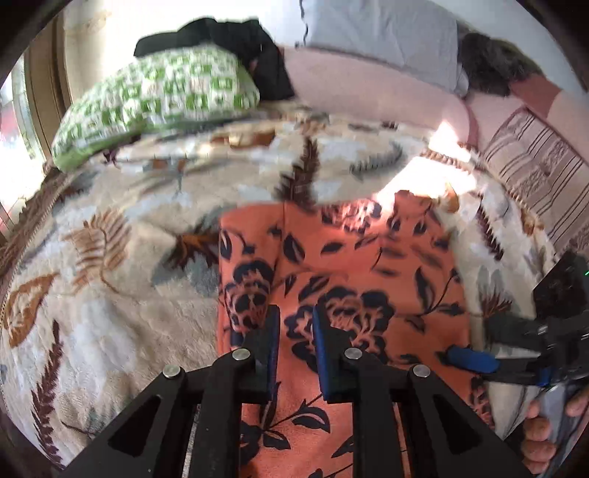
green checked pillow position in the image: 158,96
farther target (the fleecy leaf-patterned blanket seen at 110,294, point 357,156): point 357,156
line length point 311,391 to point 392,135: 58 centimetres
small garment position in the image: 368,265
